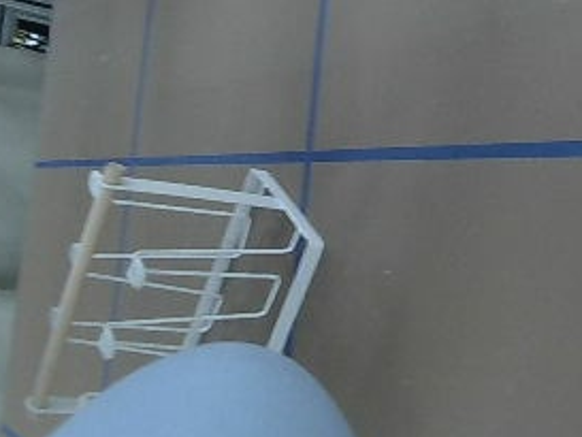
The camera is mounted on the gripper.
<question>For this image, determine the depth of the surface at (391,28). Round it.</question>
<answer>32 in.</answer>
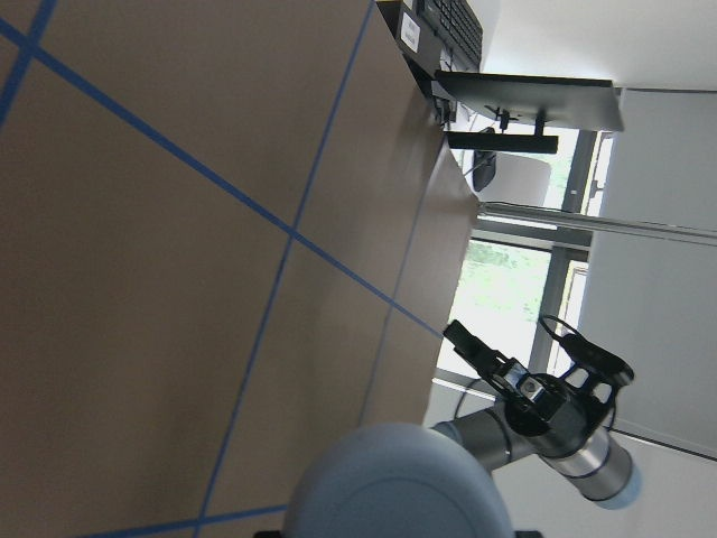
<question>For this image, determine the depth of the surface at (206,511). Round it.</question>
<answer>26 in.</answer>
